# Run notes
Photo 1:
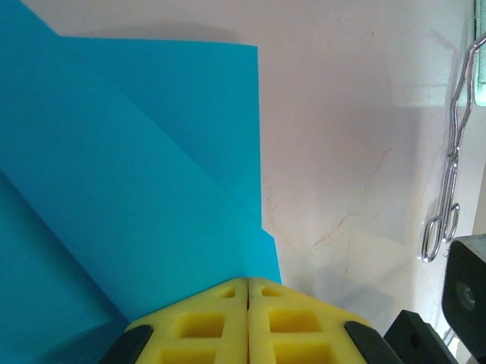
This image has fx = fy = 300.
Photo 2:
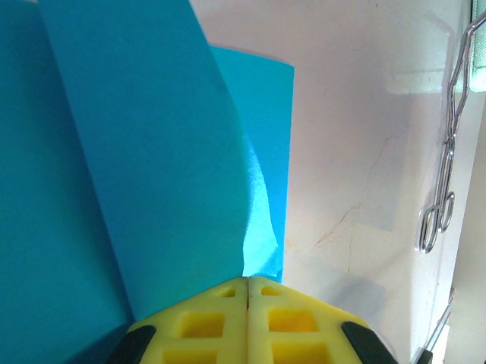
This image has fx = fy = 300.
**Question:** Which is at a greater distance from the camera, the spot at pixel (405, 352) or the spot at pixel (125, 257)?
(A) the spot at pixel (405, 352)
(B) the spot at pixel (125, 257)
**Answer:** A

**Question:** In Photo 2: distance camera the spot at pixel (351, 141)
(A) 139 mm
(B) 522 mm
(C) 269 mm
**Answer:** A

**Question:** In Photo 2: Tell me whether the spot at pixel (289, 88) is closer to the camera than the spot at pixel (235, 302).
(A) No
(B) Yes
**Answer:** A

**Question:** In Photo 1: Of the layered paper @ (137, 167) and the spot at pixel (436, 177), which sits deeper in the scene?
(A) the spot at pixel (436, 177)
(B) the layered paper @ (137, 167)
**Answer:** A

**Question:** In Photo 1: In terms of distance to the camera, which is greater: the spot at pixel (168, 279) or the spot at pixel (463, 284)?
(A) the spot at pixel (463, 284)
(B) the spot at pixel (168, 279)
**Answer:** A

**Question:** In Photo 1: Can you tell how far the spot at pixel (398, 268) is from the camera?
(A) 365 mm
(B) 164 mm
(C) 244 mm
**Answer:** C

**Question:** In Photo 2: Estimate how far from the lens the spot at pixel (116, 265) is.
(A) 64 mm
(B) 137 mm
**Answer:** A

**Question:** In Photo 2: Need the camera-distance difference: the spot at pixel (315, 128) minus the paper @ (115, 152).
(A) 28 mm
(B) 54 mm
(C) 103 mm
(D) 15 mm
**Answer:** B

